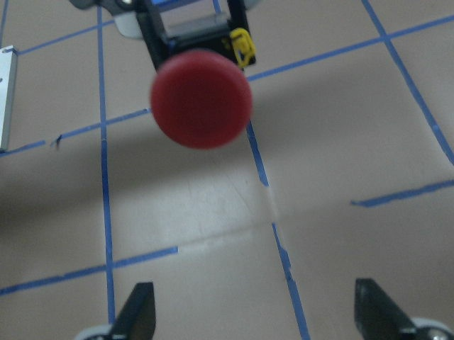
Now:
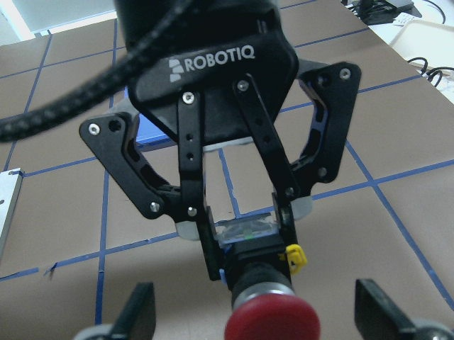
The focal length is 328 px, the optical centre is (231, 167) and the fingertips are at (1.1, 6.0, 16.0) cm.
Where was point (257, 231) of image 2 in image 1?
[205, 25]
